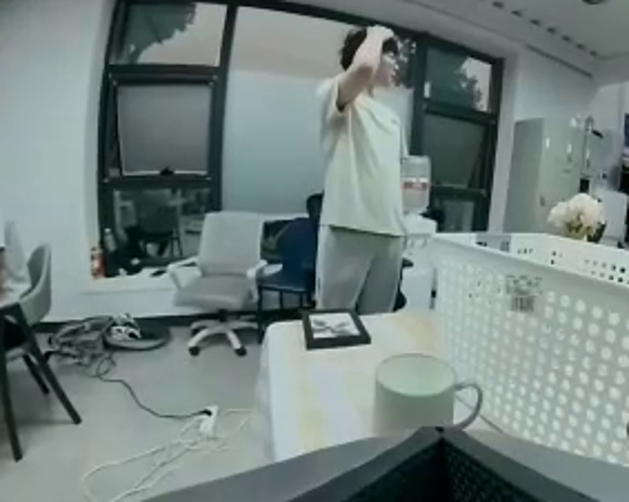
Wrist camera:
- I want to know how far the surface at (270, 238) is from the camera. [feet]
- 9.5 ft
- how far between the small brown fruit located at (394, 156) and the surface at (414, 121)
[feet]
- not in the image
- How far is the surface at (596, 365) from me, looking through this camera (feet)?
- 0.7 ft
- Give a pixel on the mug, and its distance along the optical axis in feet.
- (421, 392), 0.9 ft
